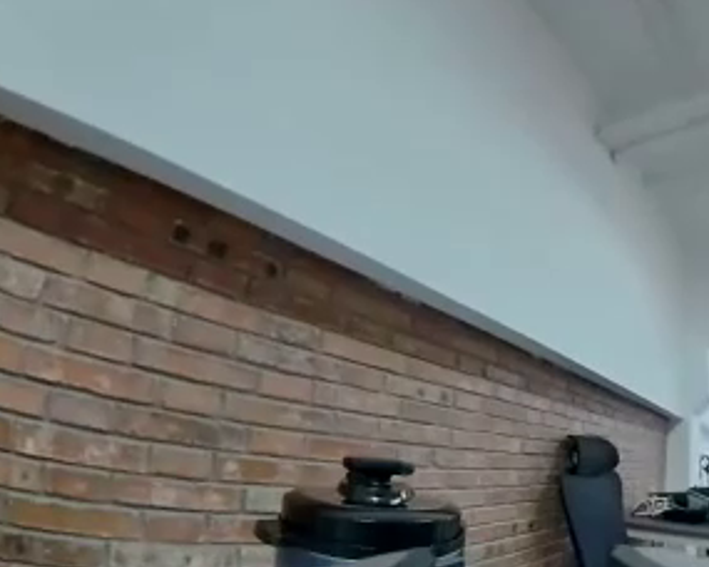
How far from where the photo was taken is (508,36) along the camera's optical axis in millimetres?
1352

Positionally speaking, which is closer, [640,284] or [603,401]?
[603,401]

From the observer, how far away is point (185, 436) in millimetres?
701

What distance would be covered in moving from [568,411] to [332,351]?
3.544ft

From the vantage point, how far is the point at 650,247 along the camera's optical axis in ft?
6.294

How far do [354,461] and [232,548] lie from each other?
416 millimetres

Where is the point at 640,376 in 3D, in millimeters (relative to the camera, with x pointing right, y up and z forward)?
(1441, -449, 1501)

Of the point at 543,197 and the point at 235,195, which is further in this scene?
the point at 543,197

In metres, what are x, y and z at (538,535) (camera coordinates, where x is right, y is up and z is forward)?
(0.604, -0.932, 1.059)

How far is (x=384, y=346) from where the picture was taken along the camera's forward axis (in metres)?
0.964

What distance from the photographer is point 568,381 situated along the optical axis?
4.482ft

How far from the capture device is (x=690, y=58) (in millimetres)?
1382

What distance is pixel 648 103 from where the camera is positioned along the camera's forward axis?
1.716 metres

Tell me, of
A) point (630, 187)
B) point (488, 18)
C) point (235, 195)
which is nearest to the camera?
point (235, 195)

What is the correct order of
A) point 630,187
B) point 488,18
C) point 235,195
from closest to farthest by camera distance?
1. point 235,195
2. point 488,18
3. point 630,187

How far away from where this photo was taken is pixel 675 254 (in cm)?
229.4

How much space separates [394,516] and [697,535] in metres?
1.588

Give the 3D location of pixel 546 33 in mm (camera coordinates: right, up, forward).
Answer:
(789, 1280, 1580)

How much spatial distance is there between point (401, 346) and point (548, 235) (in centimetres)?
69.7

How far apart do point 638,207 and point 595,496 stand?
1810 mm

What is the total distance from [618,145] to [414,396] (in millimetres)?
1836

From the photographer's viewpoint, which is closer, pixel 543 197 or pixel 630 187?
pixel 543 197

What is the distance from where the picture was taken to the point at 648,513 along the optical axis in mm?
1187
